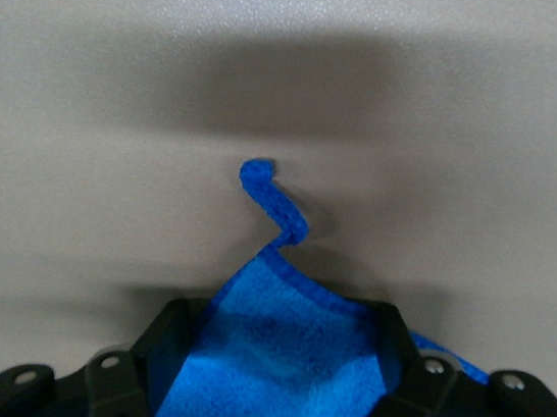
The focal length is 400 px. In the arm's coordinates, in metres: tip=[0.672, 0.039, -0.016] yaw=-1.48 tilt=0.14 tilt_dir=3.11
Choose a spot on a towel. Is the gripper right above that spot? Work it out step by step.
Towel: at (283, 348)
Where the gripper would land: (285, 317)
Gap right in the image ~ 0.001 m
Gap up in the image ~ 0.009 m (as if seen from straight overhead; perspective puts the point's pixel below the landing spot)
Image right, in the arm's axes = (cos(yaw), sin(yaw)) = (cos(-1.48), sin(-1.48)) = (0.091, -0.996)
Image up, in the arm's axes = (-sin(yaw), cos(yaw)) = (0.996, 0.091)
Move = gap right * image right + gap up * image up = 0.001 * (0.091, -0.996) + 0.009 * (0.996, 0.091) = (0.009, 0.000) m
Target = tip + move = (0.672, 0.039) + (0.009, 0.000) = (0.681, 0.039) m
Distance to move = sqrt(0.009**2 + 0.000**2) = 0.009 m
Lined up (within 0.02 m)? 0.009 < 0.02, so yes
